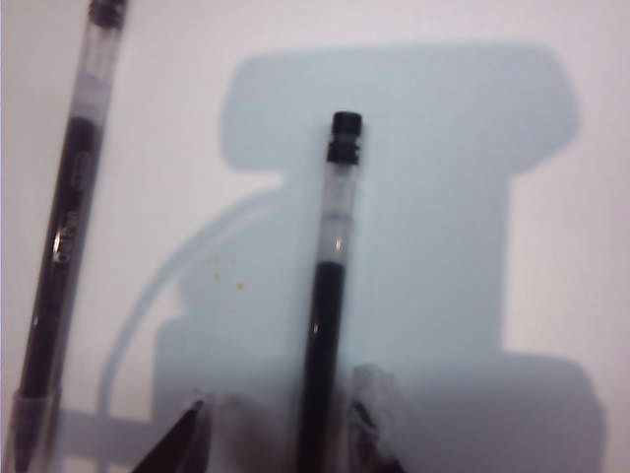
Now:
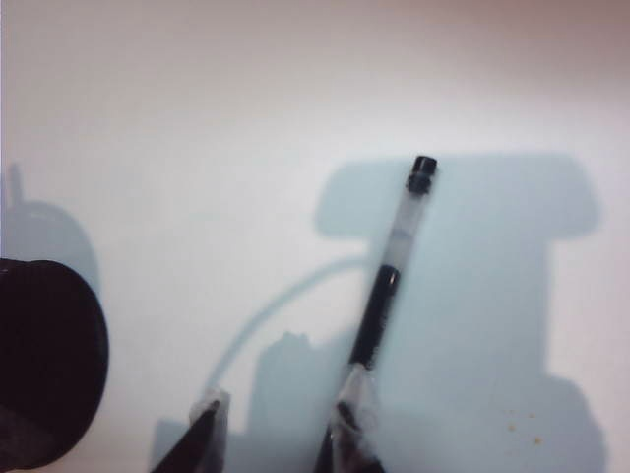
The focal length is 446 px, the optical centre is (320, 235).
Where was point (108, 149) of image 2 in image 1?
out of view
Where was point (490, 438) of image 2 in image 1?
[203, 294]
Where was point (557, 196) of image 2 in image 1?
[252, 19]
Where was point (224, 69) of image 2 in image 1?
out of view
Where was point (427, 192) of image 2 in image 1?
[121, 31]
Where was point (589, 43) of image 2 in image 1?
out of view
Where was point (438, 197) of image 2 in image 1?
[135, 36]
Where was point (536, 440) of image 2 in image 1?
[245, 289]
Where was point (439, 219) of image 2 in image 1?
[138, 62]
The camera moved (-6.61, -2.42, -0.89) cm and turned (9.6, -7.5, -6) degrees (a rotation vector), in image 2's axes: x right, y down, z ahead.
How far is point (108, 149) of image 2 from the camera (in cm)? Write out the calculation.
In image 1: out of view, so can't triangulate
Estimated depth ≈ 19.6 cm
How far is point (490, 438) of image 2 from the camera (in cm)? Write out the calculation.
In image 1: (203, 294)
Lens distortion: small
Corrected for the turn = (203, 294) rotated by (-9.6, 7.5, 6) degrees = (251, 360)
Disparity in x = 251 - 490 = -239 px
Pixels from centre = 251 - 320 = -69 px
Depth = (focal length × move right - pixels from centre × move ahead) / disparity = (446 × (-6.61) - (-69) × (-0.89)) / (-239) = (-2948.06 - 61.41) / (-239) = -3009.47 / (-239) = 12.6 cm
